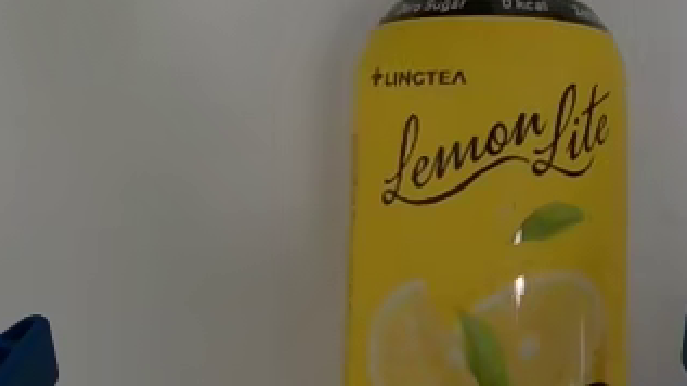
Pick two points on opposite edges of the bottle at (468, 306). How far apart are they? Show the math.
Real size: about 5.8 cm
Edges: (350, 306), (625, 308)
Size in pixels = sqrt((625 - 350)^2 + (308 - 306)^2) = 275 px
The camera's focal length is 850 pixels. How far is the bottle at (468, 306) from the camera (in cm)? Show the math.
Depth = focal length * real size / size in pixels = 850 * 5.8 / 275 = 17.9 cm
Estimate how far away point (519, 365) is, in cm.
16.5
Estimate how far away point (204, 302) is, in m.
0.23
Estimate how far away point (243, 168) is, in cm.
22.9
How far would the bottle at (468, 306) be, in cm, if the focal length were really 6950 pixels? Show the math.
Depth = focal length * real size / size in pixels = 6950 * 5.8 / 275 = 146.6 cm
